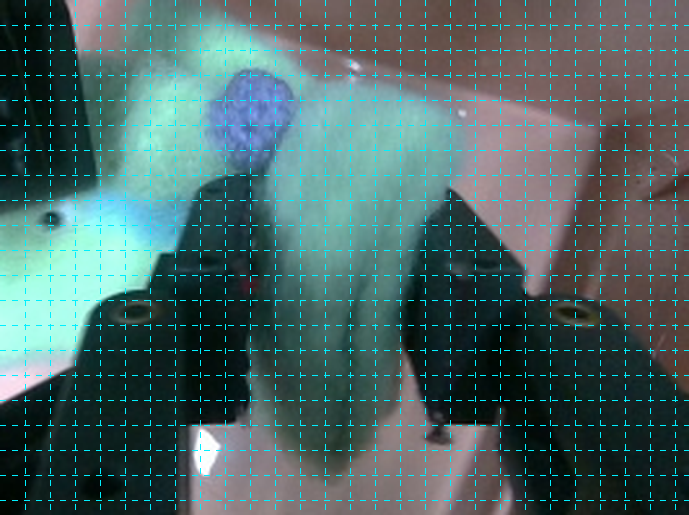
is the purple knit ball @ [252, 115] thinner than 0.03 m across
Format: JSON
{"result": true}
